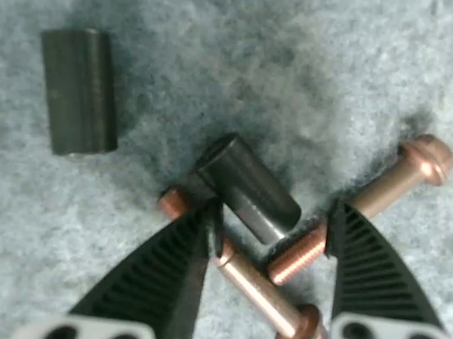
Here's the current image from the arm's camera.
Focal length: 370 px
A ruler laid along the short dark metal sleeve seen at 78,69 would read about 1.3 inches.
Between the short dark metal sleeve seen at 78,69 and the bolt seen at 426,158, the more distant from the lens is the bolt.
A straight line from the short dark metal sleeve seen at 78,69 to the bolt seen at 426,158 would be 4.6 inches long.
